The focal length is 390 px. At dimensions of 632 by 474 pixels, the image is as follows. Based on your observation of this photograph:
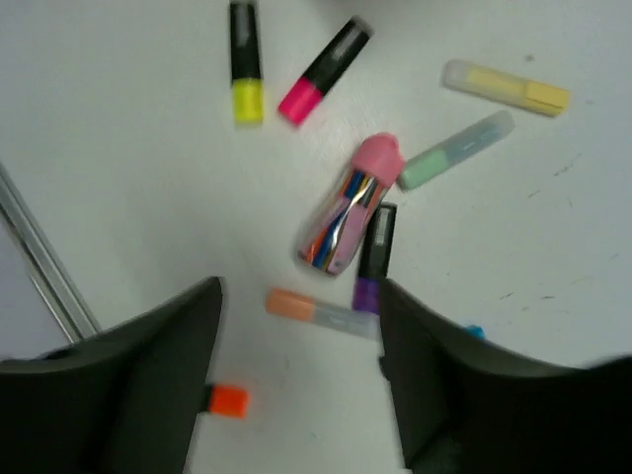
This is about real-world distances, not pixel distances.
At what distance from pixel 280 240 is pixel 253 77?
0.484 feet

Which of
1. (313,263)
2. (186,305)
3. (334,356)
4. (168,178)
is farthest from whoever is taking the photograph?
(334,356)

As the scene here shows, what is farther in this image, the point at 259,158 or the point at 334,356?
the point at 334,356

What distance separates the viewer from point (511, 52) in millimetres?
361

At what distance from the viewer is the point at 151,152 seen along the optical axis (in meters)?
0.354

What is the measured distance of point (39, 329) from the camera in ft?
1.189

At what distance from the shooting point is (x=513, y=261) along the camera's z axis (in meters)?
0.387

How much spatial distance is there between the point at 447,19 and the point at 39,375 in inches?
16.09

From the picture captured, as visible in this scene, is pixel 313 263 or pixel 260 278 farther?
pixel 260 278

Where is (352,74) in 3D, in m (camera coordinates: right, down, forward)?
(0.033, -0.155, 0.355)

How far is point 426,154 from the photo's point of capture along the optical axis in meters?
0.358

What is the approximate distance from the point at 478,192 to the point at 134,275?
0.341m

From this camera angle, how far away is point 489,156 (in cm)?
37.2

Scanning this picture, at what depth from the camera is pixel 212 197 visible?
1.188 ft

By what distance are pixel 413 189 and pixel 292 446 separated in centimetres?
28.7

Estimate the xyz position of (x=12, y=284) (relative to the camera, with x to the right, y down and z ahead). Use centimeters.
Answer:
(-28.3, 3.9, 35.6)

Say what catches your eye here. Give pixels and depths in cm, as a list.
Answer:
- case [348, 205]: 32.8 cm
- peach marker [316, 311]: 36.9 cm

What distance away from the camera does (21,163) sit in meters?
0.348
